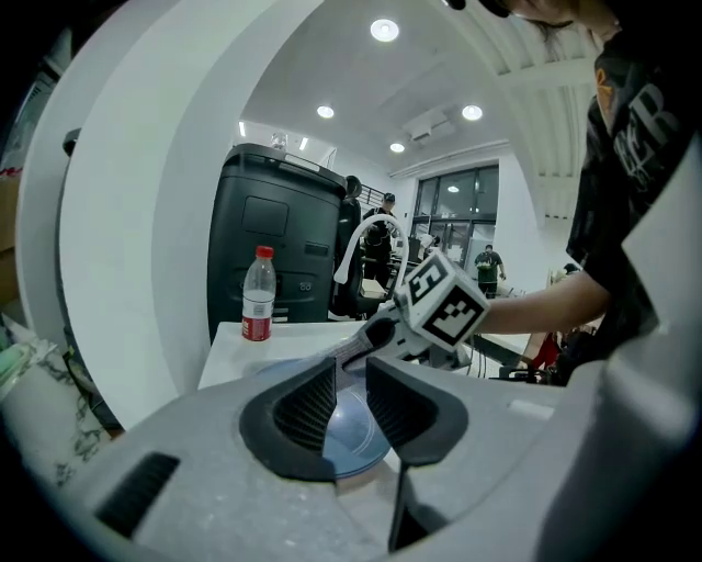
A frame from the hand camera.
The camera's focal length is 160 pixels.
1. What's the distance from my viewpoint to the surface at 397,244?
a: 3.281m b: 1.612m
a
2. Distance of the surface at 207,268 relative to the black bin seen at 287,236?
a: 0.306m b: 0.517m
a
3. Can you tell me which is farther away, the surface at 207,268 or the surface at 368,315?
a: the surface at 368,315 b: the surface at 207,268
a
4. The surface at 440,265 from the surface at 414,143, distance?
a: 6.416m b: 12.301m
a
